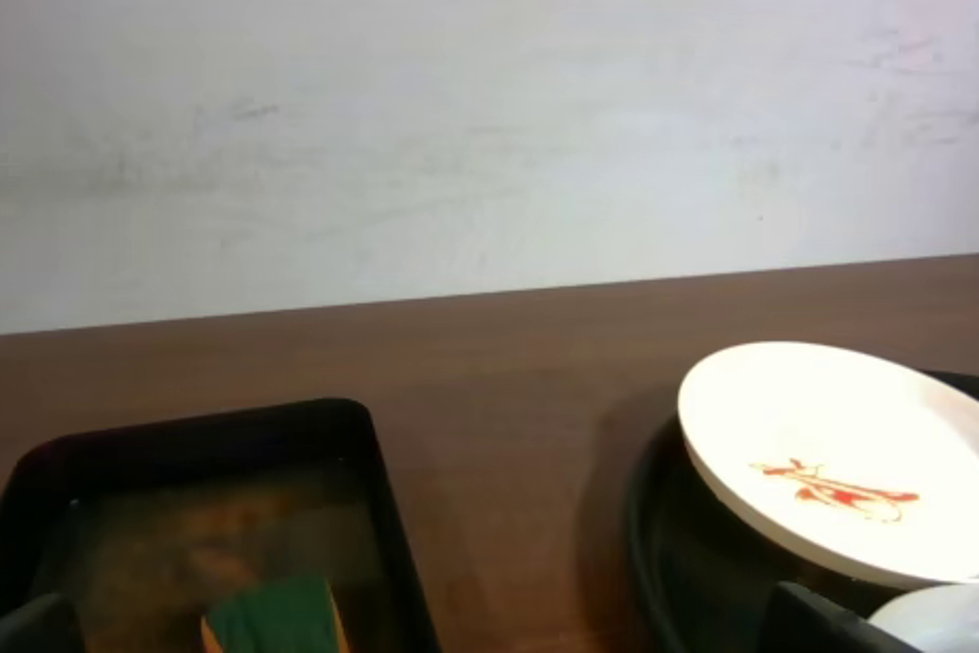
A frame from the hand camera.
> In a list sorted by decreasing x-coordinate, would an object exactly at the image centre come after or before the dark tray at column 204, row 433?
Before.
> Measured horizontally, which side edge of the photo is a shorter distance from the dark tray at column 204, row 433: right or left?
Left.
